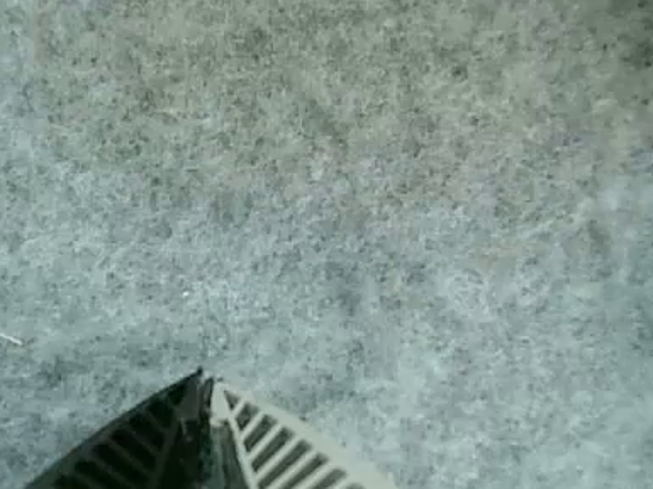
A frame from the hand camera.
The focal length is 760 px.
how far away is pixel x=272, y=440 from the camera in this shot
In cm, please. 11.1cm
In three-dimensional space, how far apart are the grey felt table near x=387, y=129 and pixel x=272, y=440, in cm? 6.0cm
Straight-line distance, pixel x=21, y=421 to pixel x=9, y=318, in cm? 1.8cm
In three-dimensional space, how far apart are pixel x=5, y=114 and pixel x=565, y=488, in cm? 11.8cm
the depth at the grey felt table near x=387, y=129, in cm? 14.0cm
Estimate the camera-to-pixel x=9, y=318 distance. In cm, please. 12.9cm
